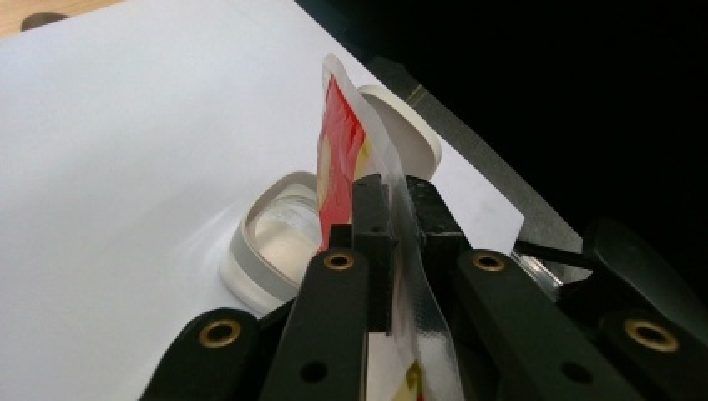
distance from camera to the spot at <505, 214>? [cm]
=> 47.6 centimeters or so.
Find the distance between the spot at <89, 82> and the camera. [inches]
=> Somewhere near 12.4 inches.
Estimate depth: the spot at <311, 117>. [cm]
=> Approximately 40.6 centimeters.
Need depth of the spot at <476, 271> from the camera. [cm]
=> It's 7.3 centimeters away.
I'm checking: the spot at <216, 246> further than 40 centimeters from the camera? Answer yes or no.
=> No
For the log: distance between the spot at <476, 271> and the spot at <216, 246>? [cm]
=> ~27.2 centimeters
